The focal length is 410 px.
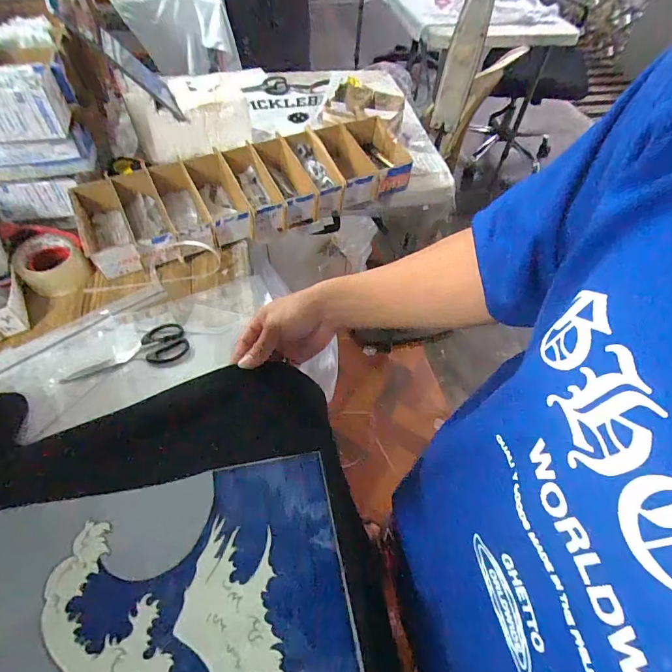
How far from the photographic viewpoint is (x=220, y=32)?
4.151 feet

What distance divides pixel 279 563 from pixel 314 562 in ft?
0.105

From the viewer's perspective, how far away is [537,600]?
23.3 centimetres

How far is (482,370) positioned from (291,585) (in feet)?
4.239

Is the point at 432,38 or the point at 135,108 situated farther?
the point at 432,38

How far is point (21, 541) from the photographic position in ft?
1.222

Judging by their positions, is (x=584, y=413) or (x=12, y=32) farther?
(x=12, y=32)

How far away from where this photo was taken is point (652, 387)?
0.526ft

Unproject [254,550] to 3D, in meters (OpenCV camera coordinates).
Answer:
(-0.076, 0.199, 0.381)

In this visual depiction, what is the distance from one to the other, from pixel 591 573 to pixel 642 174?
0.607 ft

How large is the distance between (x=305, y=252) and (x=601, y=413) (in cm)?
125.0

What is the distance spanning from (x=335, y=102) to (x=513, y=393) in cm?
97.6

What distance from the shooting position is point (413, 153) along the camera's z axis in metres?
1.011

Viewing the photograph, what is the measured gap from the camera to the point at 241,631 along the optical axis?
0.345 meters

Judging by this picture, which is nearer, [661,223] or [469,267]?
[661,223]

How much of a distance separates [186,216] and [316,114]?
51.9 centimetres

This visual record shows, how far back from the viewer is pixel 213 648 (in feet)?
1.111

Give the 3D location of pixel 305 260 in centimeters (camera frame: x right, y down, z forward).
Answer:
(-10.5, -25.4, 139.5)

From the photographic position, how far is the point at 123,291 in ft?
2.359

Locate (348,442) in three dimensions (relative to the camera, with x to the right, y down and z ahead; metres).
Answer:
(0.039, 0.347, 1.347)

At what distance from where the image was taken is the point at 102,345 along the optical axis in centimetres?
64.9

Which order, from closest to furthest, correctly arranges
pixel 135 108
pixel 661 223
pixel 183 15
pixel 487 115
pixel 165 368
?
pixel 661 223 < pixel 165 368 < pixel 135 108 < pixel 183 15 < pixel 487 115

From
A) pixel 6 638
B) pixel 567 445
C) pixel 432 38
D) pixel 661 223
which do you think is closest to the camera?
pixel 661 223
